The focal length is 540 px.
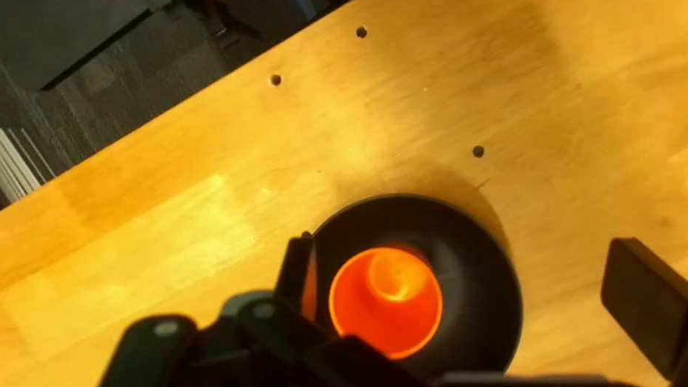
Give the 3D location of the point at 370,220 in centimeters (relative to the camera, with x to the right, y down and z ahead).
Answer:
(2.1, 2.1, 42.4)

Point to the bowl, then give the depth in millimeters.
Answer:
[482,296], 434 millimeters

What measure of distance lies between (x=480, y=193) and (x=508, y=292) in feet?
0.276

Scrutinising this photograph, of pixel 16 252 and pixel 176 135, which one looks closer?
pixel 176 135

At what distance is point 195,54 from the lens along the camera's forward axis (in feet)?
4.164

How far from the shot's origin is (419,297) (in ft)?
1.459

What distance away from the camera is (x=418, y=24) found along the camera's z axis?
427 millimetres

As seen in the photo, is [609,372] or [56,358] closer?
[609,372]

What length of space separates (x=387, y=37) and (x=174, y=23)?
38.29 inches

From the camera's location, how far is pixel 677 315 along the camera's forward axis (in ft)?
0.401

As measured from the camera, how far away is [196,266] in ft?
1.640

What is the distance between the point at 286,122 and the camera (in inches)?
18.16

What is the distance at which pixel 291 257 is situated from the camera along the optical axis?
14.3cm

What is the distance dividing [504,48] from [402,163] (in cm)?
12.0

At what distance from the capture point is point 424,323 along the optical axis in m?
0.431

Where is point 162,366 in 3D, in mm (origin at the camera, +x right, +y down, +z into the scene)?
(-32, 31, 97)

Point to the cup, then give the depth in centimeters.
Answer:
(390, 302), 45.4 centimeters

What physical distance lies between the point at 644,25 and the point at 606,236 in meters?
0.162

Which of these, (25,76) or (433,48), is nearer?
(433,48)
